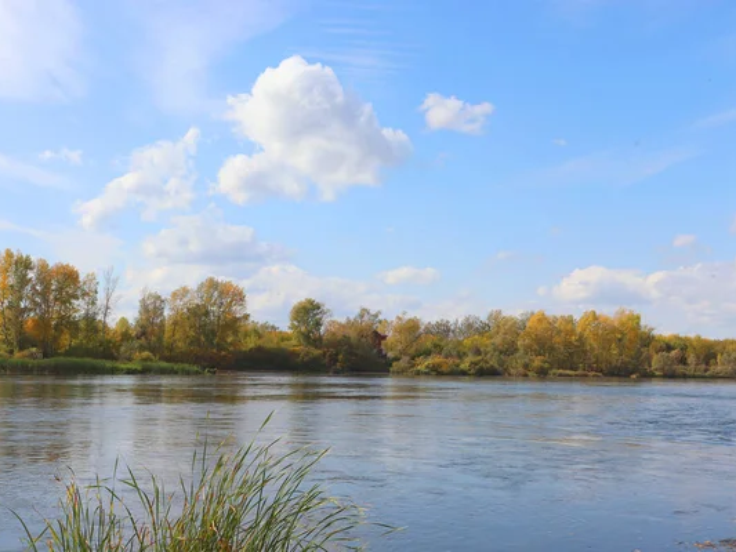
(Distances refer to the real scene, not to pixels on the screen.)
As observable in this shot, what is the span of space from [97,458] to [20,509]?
468 cm

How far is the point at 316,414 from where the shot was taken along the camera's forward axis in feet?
90.2

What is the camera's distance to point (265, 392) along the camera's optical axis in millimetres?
41679

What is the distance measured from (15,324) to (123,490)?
216 ft

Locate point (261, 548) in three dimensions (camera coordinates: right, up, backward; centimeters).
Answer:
(-76, -196, -537)

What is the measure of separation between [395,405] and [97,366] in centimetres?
4324

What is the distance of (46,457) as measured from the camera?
51.2 feet

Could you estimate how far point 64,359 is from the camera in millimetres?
66858

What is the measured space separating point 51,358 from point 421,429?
5604 cm

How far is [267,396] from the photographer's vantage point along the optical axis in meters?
37.6

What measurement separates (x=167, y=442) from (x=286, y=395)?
71.1 ft

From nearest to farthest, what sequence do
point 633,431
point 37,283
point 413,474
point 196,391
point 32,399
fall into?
point 413,474 → point 633,431 → point 32,399 → point 196,391 → point 37,283

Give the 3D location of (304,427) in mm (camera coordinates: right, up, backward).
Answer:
(-1916, -4560, -22561)

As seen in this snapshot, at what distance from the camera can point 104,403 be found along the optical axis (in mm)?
30639

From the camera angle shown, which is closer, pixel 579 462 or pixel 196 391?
pixel 579 462

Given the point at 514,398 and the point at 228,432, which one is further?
the point at 514,398

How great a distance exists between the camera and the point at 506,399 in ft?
135

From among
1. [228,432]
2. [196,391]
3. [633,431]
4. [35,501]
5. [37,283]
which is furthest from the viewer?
[37,283]

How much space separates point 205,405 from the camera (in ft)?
102

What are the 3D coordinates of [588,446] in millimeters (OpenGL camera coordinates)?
(5902, -4556, -20134)

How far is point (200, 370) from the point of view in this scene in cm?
7861

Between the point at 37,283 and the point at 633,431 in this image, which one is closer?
the point at 633,431

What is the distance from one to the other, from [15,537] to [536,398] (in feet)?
120
